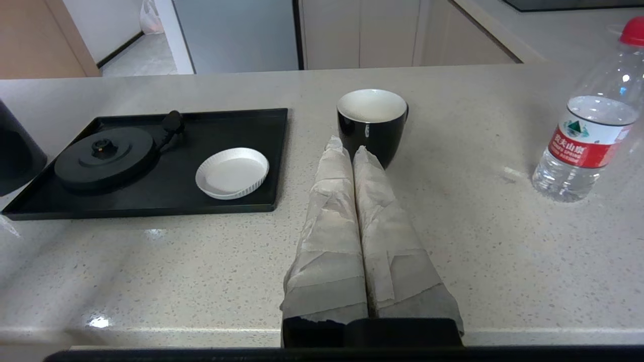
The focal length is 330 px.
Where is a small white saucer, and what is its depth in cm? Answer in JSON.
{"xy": [231, 174], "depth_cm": 44.1}
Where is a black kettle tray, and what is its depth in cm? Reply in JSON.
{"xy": [162, 192], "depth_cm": 42.6}
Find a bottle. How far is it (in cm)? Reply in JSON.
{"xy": [600, 117], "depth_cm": 32.9}
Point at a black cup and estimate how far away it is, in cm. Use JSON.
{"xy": [372, 108], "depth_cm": 44.7}
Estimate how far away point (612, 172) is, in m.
0.435
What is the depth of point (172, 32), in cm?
156.5
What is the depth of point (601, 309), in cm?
30.7
